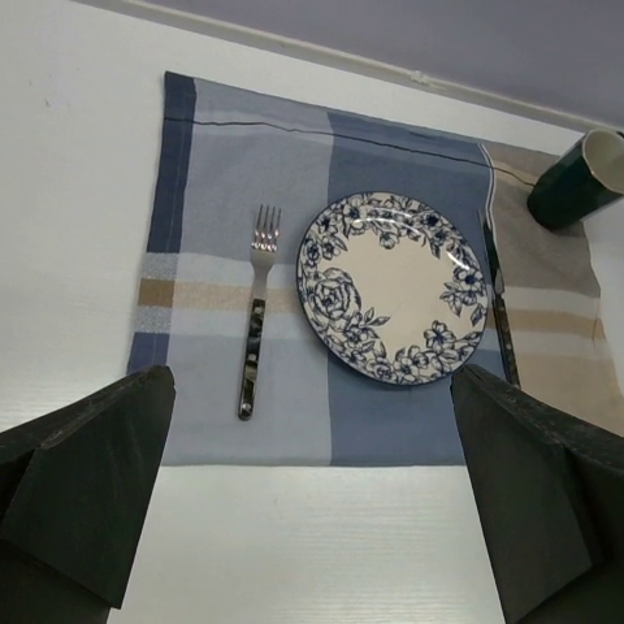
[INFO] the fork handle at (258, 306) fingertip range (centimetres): 35
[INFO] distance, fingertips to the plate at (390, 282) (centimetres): 40
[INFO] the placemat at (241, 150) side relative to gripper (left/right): left
